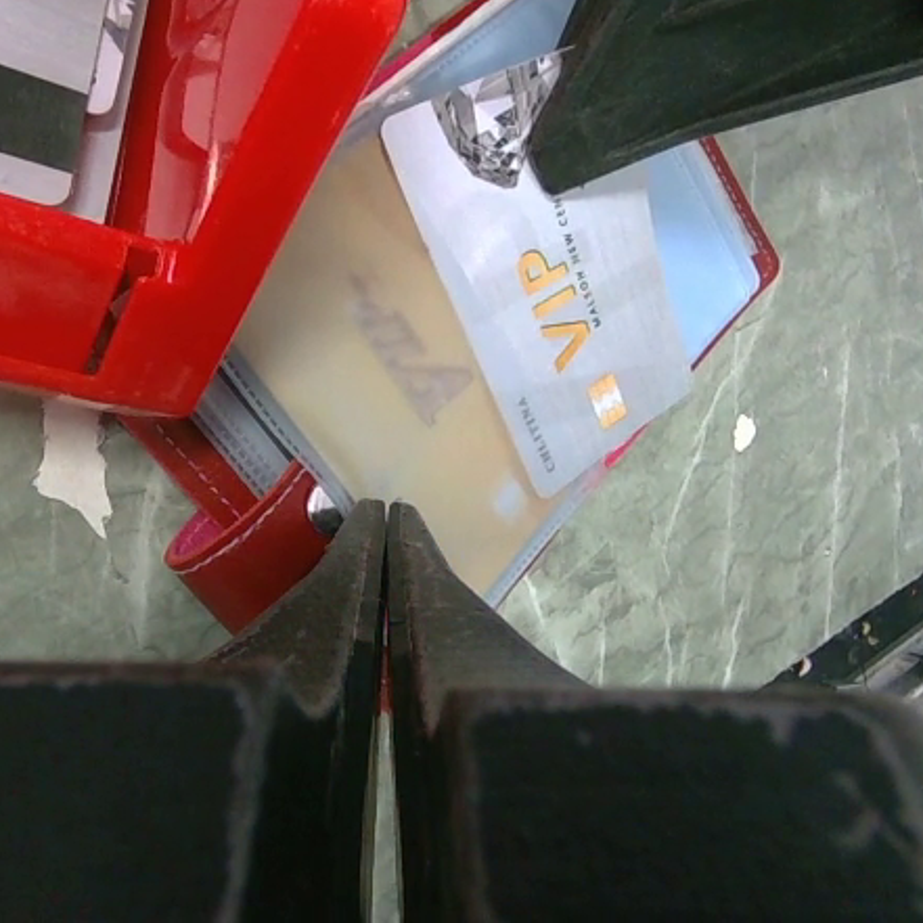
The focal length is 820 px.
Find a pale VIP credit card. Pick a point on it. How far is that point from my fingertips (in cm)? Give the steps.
Where the fingertips would meet: at (402, 529), depth ≈ 14.9 cm
Pale VIP credit card: at (553, 279), depth ≈ 17.5 cm
Forward = object depth − fingertip depth = 17.5 − 14.9 = 2.6 cm
Right of the fingertips ≈ 3.3 cm
Down from the fingertips ≈ -5.0 cm
Straight-line distance = √(forward² + right² + down²) = √(2.6² + 3.3² + (-5.0)²) = 6.5 cm
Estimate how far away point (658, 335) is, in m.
0.192
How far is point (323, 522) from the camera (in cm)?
14.3
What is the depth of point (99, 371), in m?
0.108
